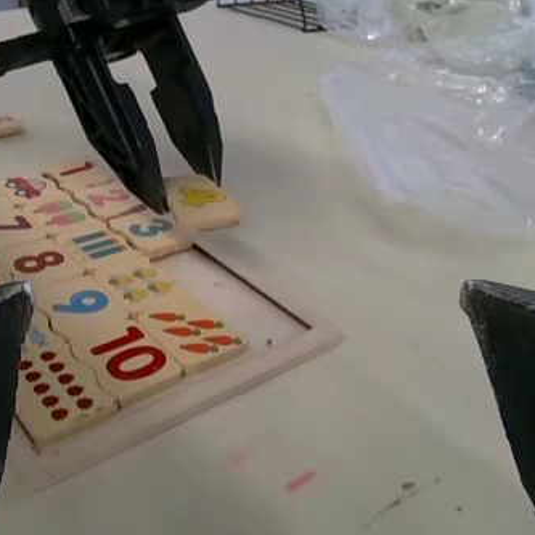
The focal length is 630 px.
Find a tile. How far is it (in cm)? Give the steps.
Pixel: (200, 206)
Endpoints: (171, 206), (230, 197)
Apparent size = sqrt((230 - 171)^2 + (206 - 197)^2) = 60 px
Actual size ≈ 2.5 cm
Depth = focal length * actual size / apparent size = 630 * 2.5 / 60 = 26.2 cm
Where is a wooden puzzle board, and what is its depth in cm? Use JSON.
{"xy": [281, 331], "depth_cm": 24.4}
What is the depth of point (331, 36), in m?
0.72
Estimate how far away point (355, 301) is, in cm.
26.6
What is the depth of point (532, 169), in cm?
36.7
